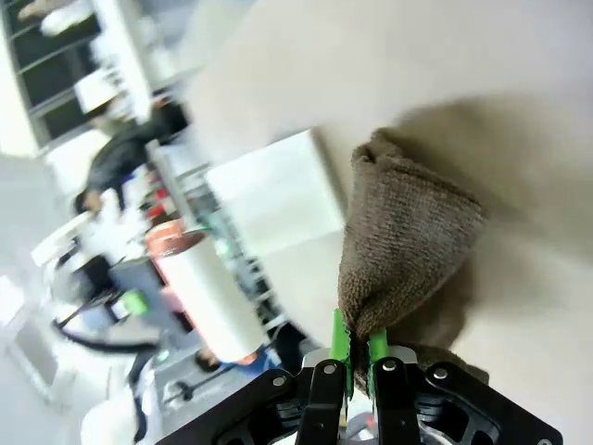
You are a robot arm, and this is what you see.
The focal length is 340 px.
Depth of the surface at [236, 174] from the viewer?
12.9 in or so.
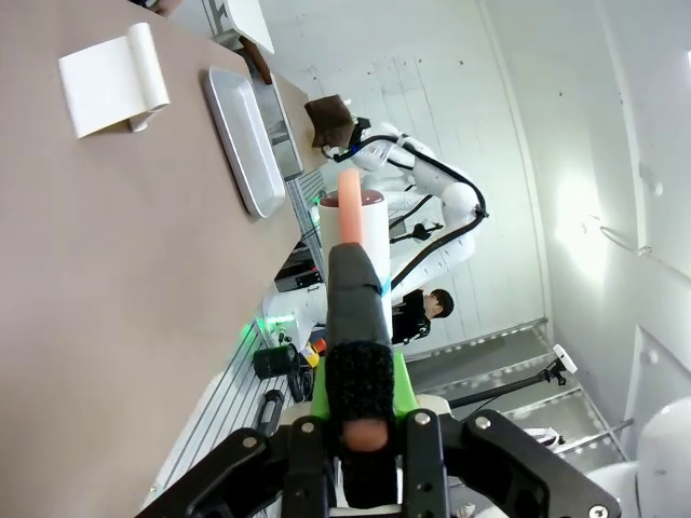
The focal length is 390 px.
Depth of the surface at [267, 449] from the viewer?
3.9 in or so.
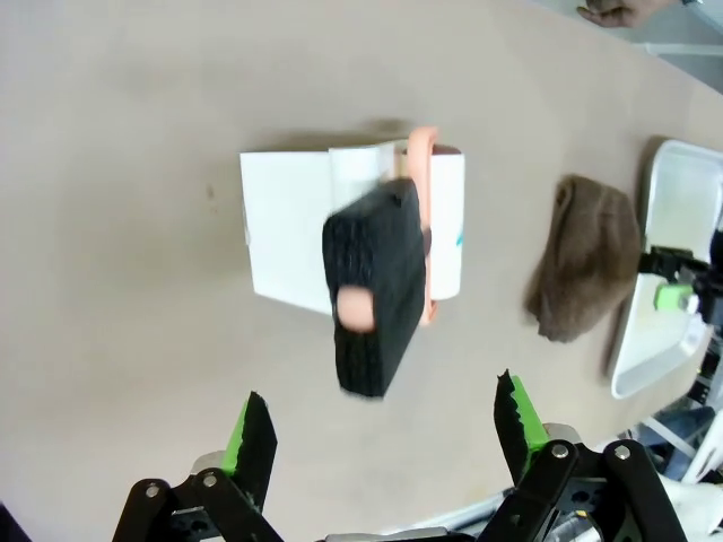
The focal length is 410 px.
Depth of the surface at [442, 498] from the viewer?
19.1 in or so.
